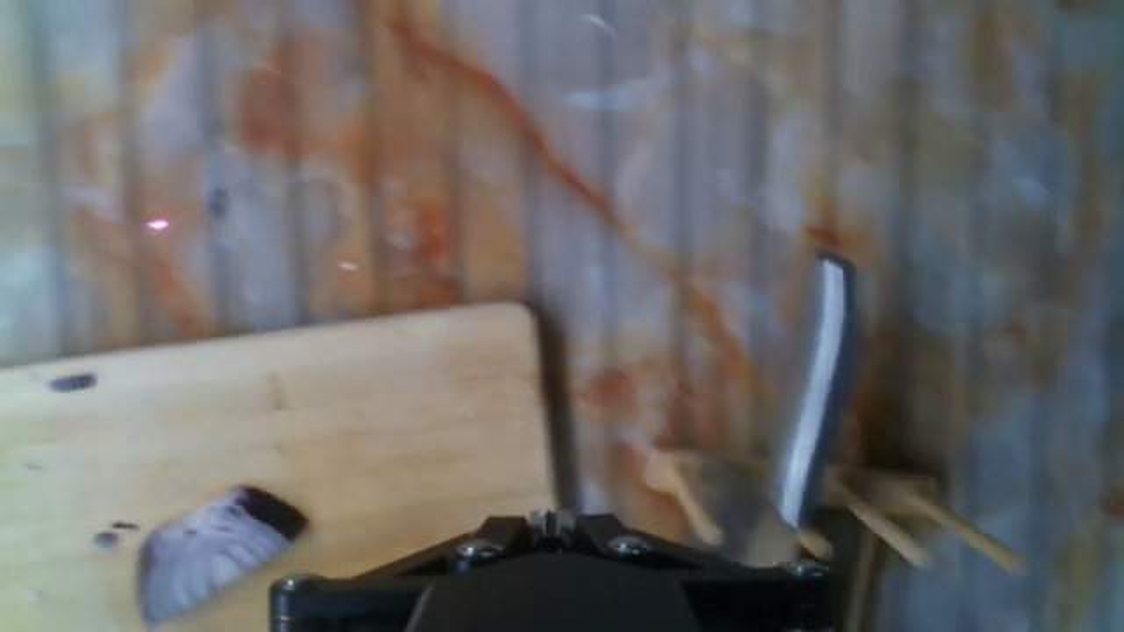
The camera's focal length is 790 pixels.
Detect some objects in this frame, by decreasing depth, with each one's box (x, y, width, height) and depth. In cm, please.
silver knife: [685, 255, 176, 310]; 43.3 cm
wooden cutting board: [0, 305, 553, 327]; 40.4 cm

